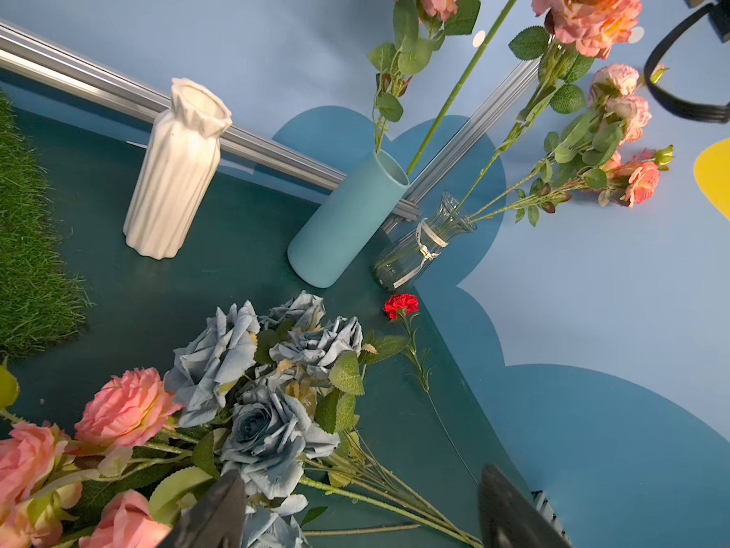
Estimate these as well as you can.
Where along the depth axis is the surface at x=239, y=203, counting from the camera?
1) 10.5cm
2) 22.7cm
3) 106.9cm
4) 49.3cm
4) 49.3cm
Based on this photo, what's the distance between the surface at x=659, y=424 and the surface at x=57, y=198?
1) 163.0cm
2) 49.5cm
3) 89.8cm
3) 89.8cm
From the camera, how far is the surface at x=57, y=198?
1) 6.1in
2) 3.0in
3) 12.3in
3) 12.3in
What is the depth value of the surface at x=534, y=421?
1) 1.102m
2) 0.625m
2) 0.625m
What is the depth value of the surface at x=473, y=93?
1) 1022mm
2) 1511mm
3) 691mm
3) 691mm
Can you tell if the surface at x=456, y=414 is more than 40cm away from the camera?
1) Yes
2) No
1) Yes
